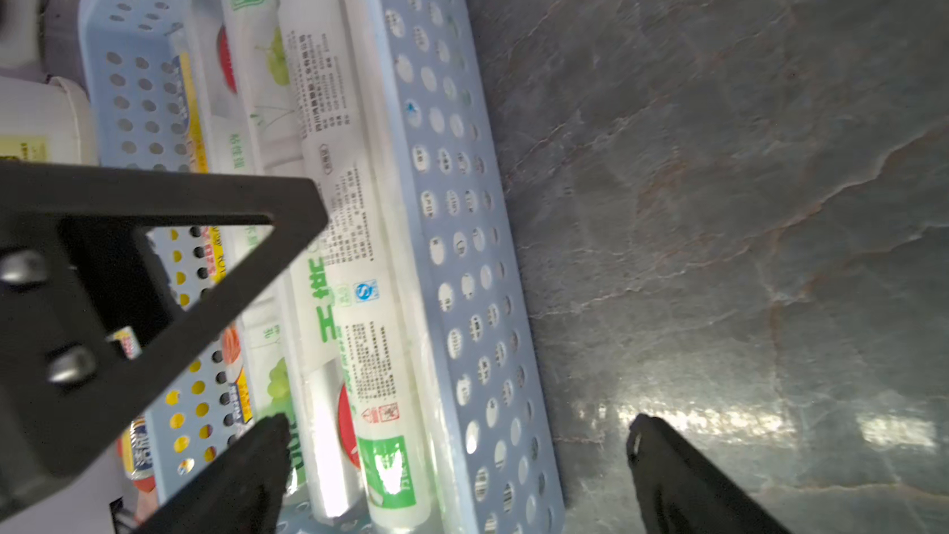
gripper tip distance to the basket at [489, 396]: 46 millimeters.
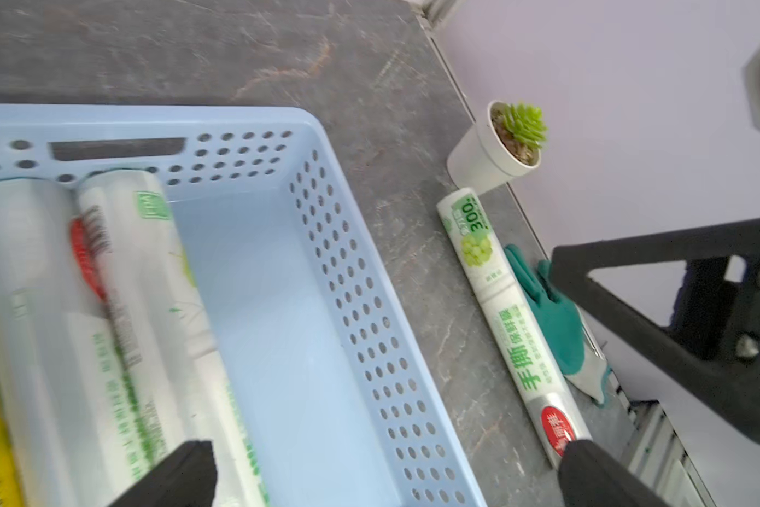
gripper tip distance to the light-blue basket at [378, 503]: 225 millimeters.
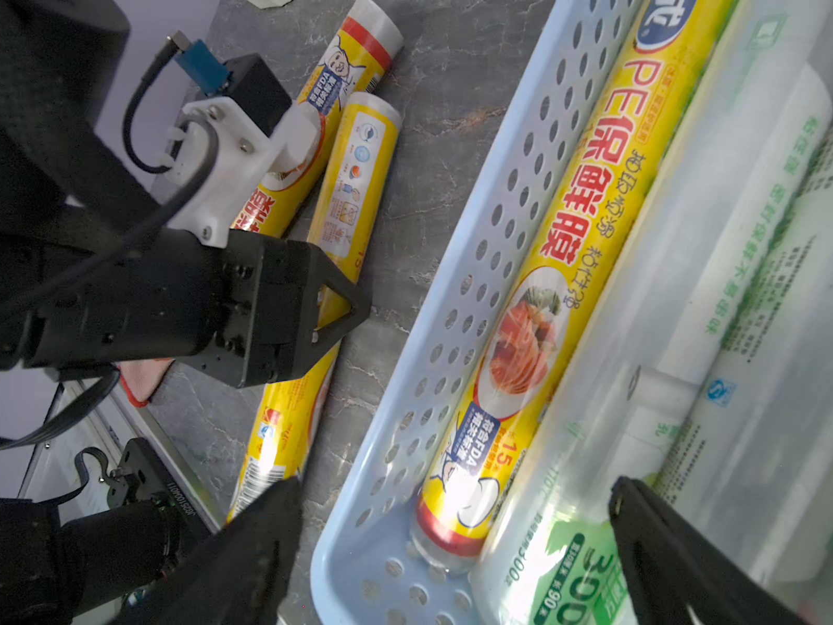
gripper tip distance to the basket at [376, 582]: 85 millimeters.
